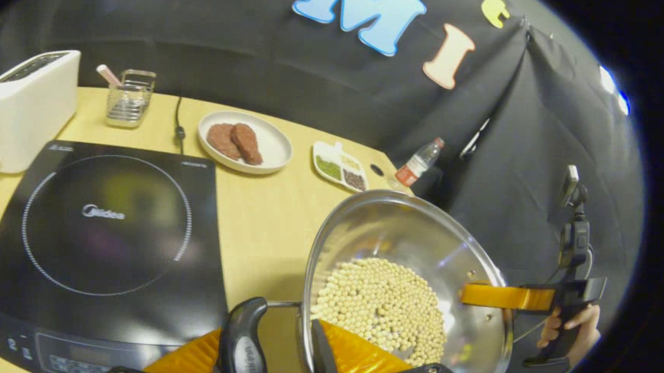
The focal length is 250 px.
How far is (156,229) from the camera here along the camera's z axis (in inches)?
8.47

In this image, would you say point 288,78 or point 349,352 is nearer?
point 349,352

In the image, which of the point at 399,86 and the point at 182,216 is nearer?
the point at 182,216

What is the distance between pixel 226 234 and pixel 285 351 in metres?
0.200

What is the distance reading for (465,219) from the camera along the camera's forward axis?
3.251 feet

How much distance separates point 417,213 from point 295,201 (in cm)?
25.3

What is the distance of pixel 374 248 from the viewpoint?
26.4cm

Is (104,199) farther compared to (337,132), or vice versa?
(337,132)

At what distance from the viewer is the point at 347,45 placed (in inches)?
24.19

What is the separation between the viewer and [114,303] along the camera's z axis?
130 millimetres

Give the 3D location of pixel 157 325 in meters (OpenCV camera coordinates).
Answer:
(-0.147, 0.140, 0.142)

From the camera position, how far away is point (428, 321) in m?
0.229

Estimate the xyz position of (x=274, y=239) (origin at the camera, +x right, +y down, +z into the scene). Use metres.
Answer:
(-0.088, 0.093, 0.365)

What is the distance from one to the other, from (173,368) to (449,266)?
12.37 inches

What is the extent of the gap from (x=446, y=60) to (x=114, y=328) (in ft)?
3.729

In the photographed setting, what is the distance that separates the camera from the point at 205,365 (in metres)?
0.067

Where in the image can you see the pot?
[402, 231]

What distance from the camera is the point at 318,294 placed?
0.188m
